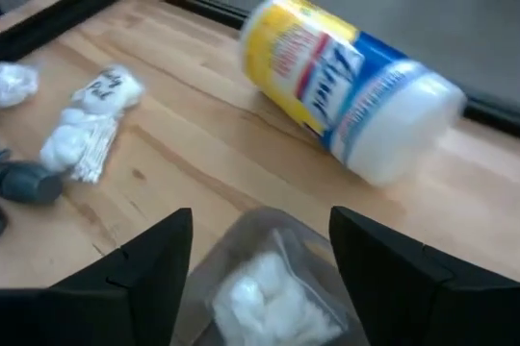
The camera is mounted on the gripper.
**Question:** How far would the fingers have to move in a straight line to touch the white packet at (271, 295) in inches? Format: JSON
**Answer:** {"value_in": 5.2}

